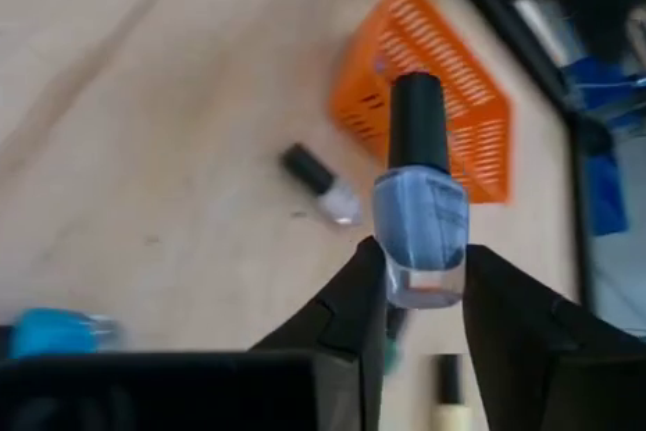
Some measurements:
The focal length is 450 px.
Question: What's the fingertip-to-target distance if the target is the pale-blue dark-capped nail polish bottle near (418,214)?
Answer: 1.5 cm

